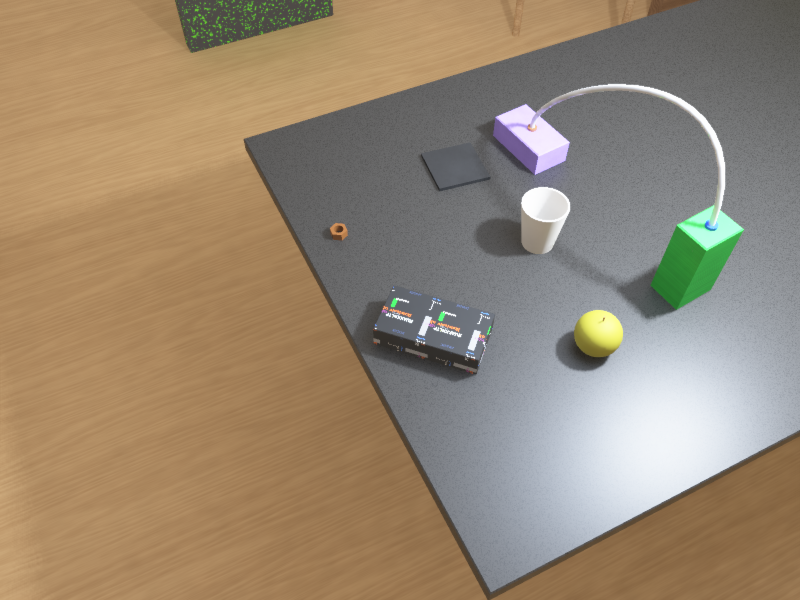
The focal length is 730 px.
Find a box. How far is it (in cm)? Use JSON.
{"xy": [434, 329], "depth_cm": 106.4}
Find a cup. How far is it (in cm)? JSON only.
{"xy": [542, 208], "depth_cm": 119.8}
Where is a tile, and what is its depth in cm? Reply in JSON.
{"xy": [455, 166], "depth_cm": 132.0}
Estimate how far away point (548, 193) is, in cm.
117.5
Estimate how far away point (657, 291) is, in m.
1.153
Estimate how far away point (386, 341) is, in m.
1.079
